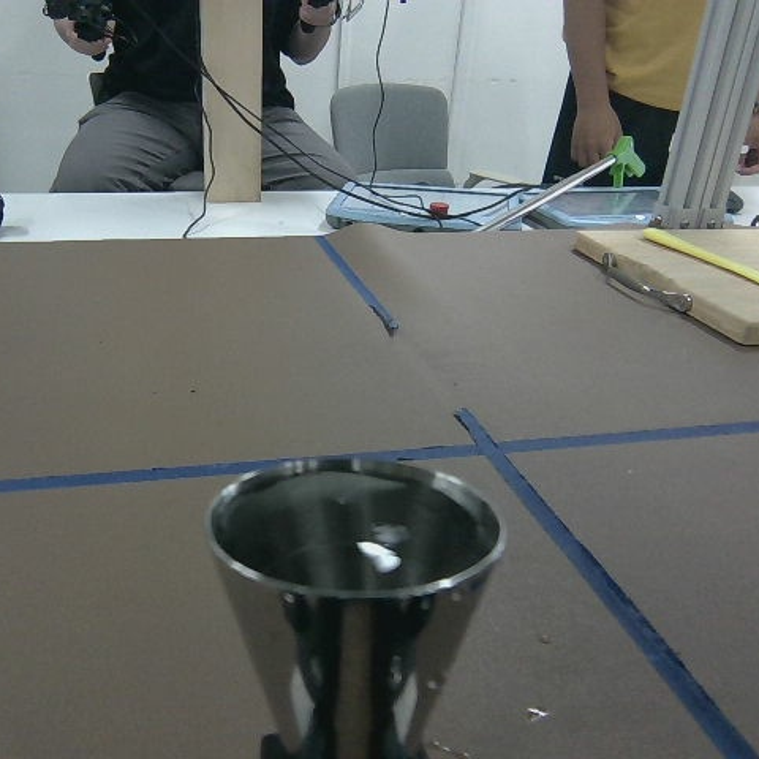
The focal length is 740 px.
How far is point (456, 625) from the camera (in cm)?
12.7
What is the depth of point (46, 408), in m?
0.400
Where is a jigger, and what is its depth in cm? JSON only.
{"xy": [354, 562], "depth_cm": 15.1}
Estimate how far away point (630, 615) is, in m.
0.271
